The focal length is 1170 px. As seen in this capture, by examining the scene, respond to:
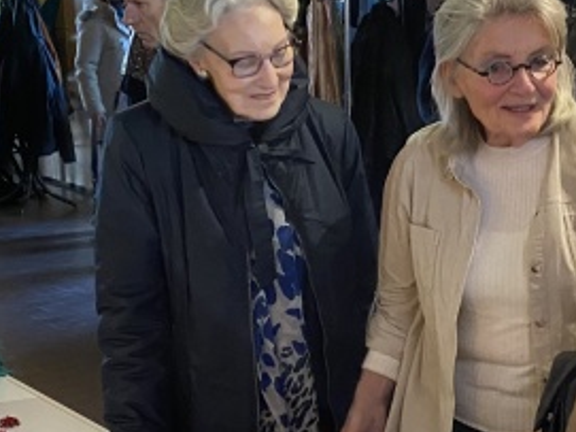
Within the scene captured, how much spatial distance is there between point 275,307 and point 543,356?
45 cm

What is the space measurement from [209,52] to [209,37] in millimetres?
23

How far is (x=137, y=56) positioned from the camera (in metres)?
4.21

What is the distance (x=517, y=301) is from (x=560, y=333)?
0.25ft

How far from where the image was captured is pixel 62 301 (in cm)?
591

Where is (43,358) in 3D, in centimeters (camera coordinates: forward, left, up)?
(502, 103, -60)

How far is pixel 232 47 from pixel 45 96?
639cm

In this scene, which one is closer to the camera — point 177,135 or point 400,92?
point 177,135

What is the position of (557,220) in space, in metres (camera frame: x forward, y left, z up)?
(1.71, -0.40, -0.01)

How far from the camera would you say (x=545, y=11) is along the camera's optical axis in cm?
175

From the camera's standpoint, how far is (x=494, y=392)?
68.8 inches

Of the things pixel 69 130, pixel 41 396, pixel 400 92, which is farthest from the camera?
pixel 69 130

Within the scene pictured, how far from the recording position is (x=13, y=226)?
777 cm

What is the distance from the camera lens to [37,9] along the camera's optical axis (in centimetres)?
796

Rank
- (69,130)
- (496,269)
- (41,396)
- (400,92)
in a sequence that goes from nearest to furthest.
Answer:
(496,269) → (41,396) → (400,92) → (69,130)

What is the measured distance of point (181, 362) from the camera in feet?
6.29

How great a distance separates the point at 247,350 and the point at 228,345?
0.11ft

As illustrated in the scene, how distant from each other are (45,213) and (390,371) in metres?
6.56

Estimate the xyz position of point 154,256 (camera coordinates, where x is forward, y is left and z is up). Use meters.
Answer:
(1.90, 0.21, -0.07)

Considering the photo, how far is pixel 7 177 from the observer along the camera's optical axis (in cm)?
842

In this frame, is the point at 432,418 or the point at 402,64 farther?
the point at 402,64

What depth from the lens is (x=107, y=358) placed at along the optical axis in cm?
190
